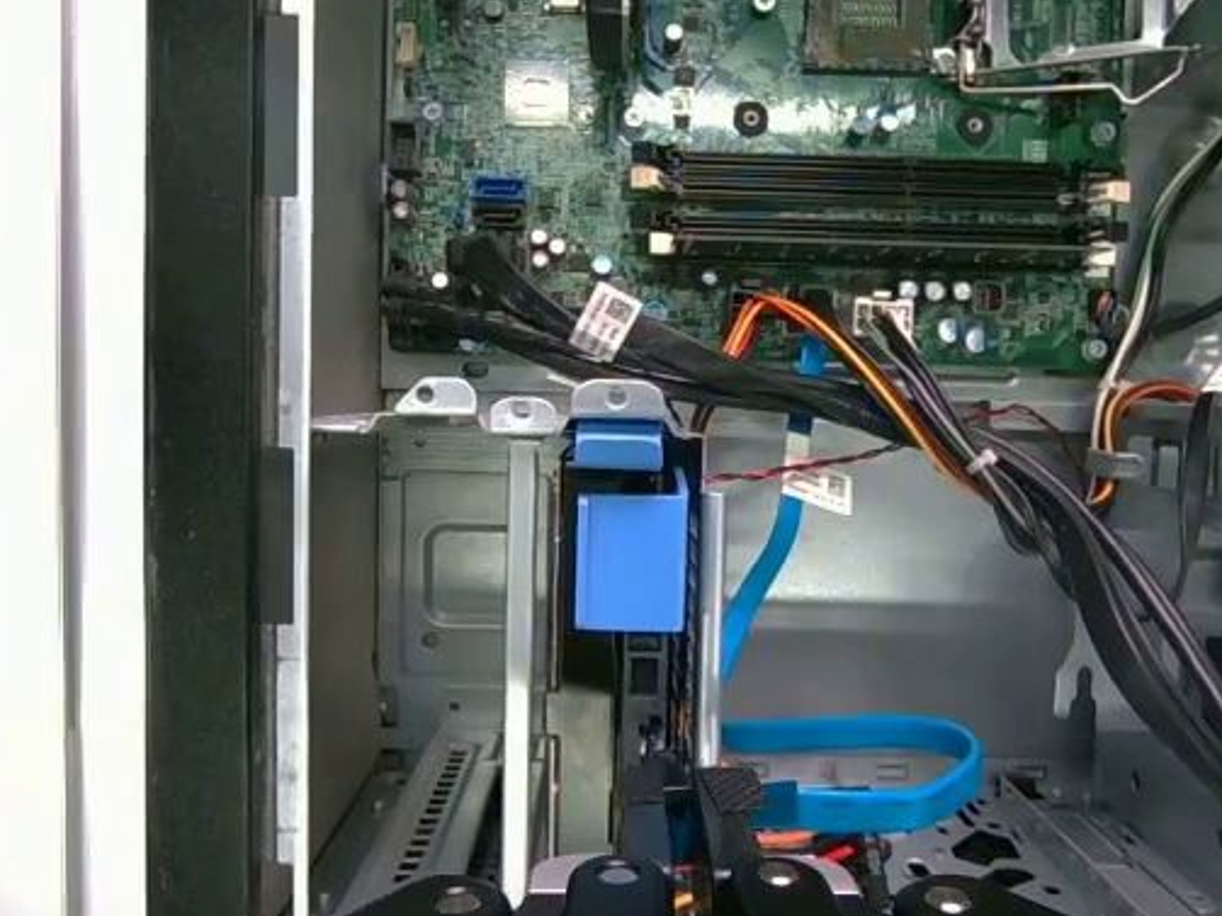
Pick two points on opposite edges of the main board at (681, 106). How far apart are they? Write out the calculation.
True size ≈ 24.4 cm
Edge pixels: (390, 104), (1119, 109)
Apparent size = sqrt((1119 - 390)^2 + (109 - 104)^2) = 729 px
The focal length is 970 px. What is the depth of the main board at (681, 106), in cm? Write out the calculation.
Distance from the camera = focal length * true size / apparent size = 970 * 24.4 / 729 = 32.5 cm
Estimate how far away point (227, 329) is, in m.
0.165
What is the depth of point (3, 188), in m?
0.339
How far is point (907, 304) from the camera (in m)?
0.301
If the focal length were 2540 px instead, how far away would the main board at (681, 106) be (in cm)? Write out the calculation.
Distance from the camera = focal length * true size / apparent size = 2540 * 24.4 / 729 = 85.0 cm
